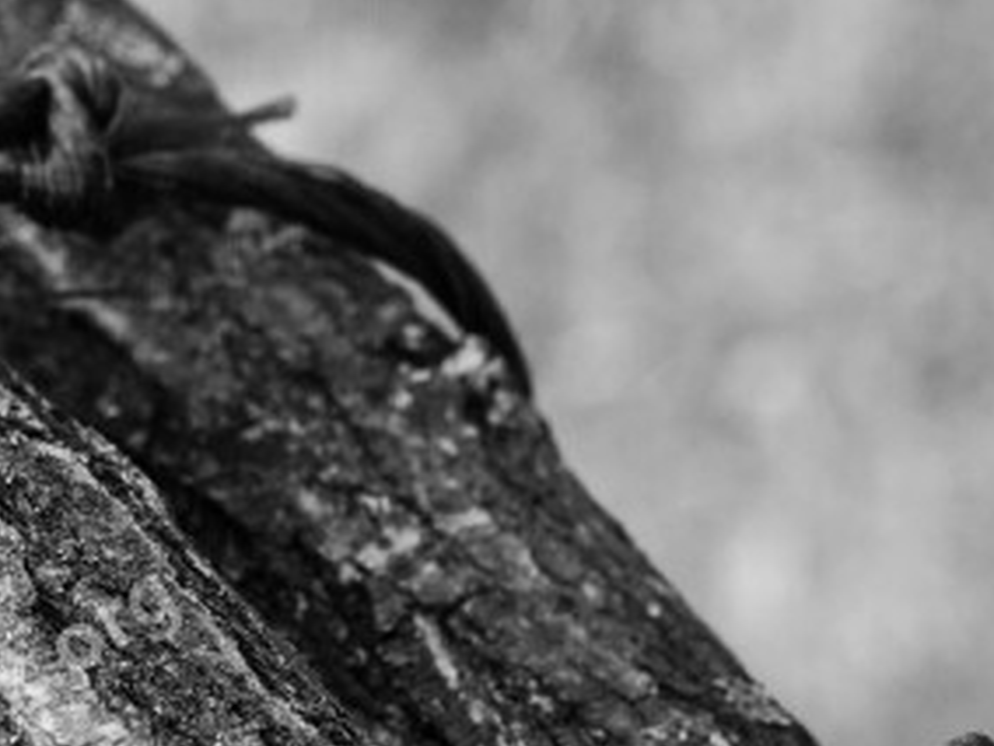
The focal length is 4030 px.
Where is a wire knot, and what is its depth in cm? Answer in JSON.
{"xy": [75, 141], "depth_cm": 39.0}
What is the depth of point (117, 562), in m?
0.341
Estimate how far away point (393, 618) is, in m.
0.387
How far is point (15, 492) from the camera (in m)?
0.343
